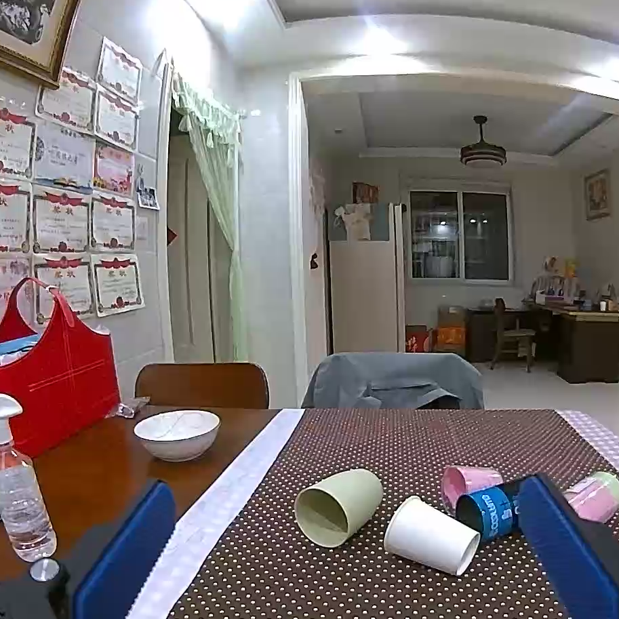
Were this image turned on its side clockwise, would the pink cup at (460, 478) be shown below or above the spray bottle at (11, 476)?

below

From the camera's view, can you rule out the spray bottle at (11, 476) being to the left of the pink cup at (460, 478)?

no

